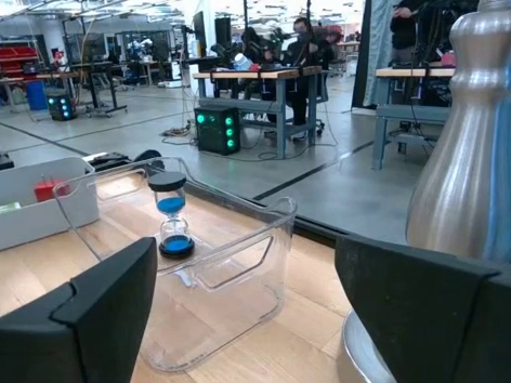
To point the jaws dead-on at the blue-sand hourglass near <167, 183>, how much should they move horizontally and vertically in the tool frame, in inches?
The gripper should go 2.7in left and 3.0in down.
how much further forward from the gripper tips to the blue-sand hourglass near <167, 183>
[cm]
Still 28.7cm.
